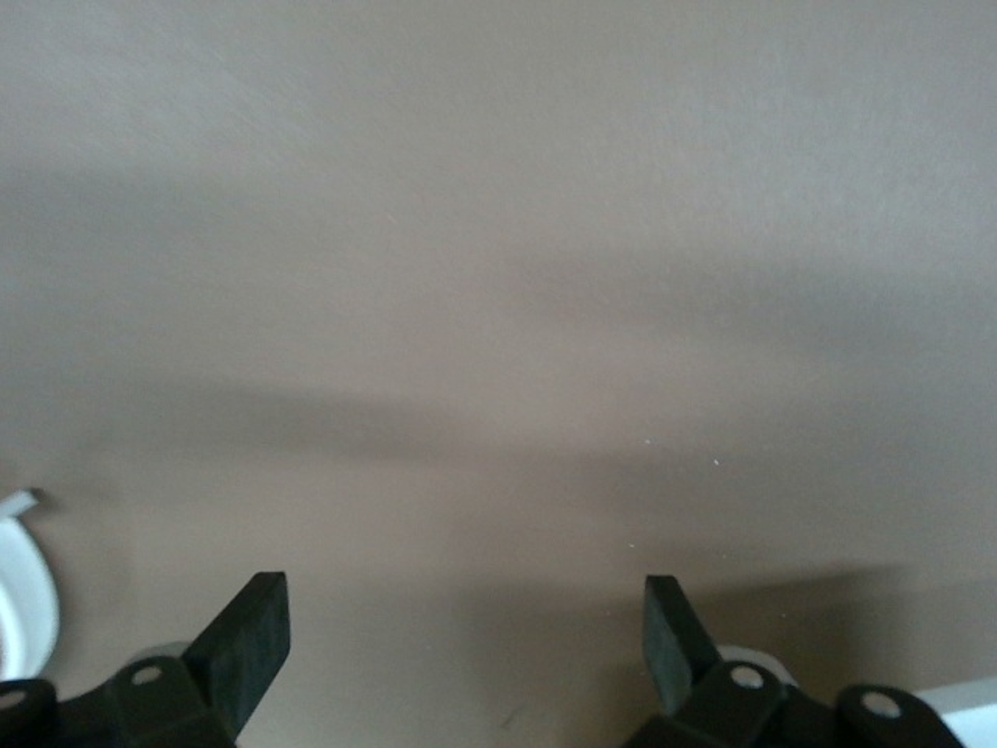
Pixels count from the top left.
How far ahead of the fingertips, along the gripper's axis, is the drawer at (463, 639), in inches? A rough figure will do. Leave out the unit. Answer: 6
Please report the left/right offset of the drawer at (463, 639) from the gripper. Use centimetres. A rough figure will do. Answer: left 1
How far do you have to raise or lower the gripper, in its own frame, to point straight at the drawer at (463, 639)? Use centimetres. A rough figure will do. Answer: down 9
